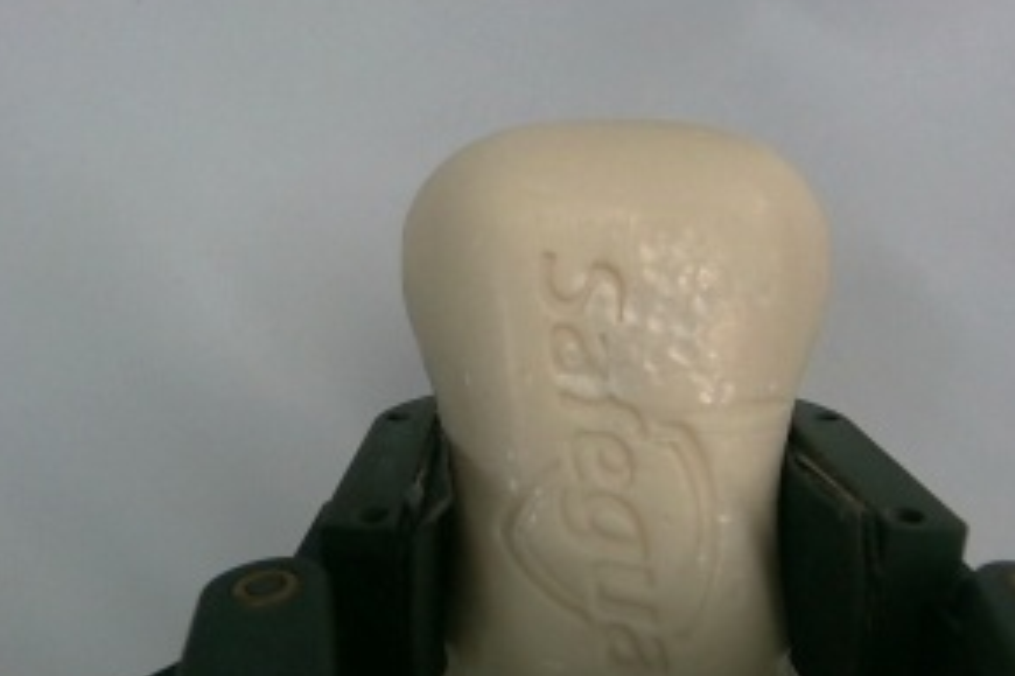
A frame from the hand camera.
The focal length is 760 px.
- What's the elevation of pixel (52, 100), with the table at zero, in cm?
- 0.0 cm
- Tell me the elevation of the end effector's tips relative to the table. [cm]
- 5.5 cm
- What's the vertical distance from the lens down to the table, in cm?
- 16.7 cm
